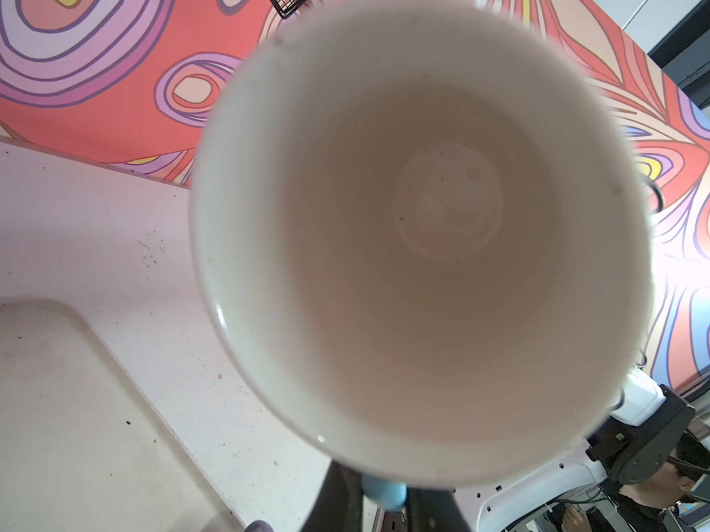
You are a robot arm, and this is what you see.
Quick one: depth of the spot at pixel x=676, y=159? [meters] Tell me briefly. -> That's 0.563 m.
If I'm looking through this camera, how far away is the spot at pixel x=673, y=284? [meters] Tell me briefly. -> Roughly 0.575 m.
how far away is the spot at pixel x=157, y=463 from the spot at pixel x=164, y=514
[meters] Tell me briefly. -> Looks like 0.043 m.
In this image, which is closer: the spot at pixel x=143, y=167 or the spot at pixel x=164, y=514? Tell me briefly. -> That's the spot at pixel x=164, y=514.
